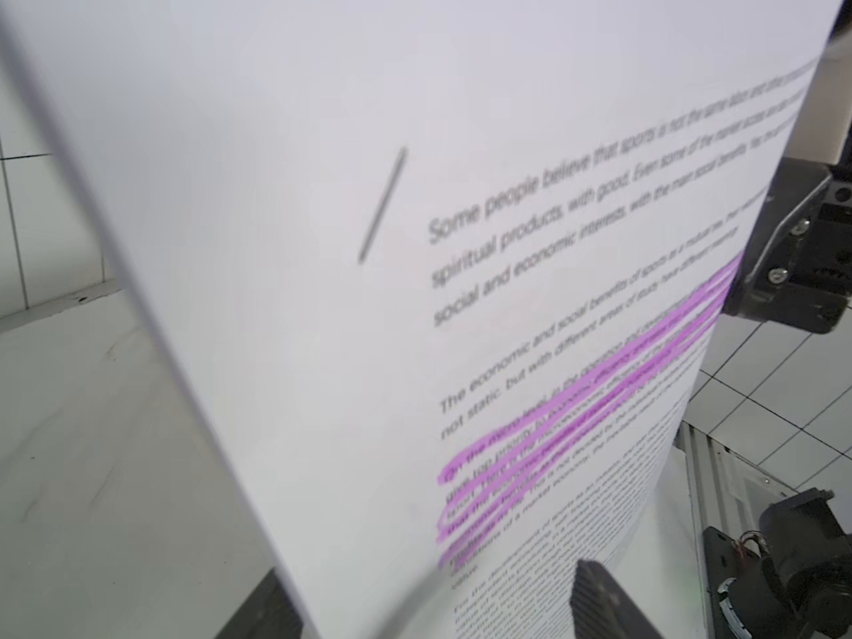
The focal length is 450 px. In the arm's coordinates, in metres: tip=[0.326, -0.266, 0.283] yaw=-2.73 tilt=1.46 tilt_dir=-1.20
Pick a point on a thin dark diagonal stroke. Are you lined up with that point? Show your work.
Thin dark diagonal stroke: pixel (383, 204)
Spot straight below the gripper: (428, 581)
Offset right in the picture ~ -0.029 m
Offset up in the picture ~ -0.002 m
Picture right, in the arm's axes = (cos(yaw), sin(yaw)) = (cos(-2.73), sin(-2.73)) = (-0.916, -0.400)
Picture up, in the arm's axes = (-sin(yaw), cos(yaw)) = (0.400, -0.916)
Move = offset right * picture right + offset up * picture up = -0.029 * (-0.916, -0.400) + (-0.002) * (0.400, -0.916) = (0.026, 0.013) m
Target = tip + move = (0.326, -0.266) + (0.026, 0.013) = (0.352, -0.253) m
Distance to move = sqrt(0.026**2 + 0.013**2) = 0.029 m
Lined up (within 0.02 m)? 0.029 >= 0.02, so no
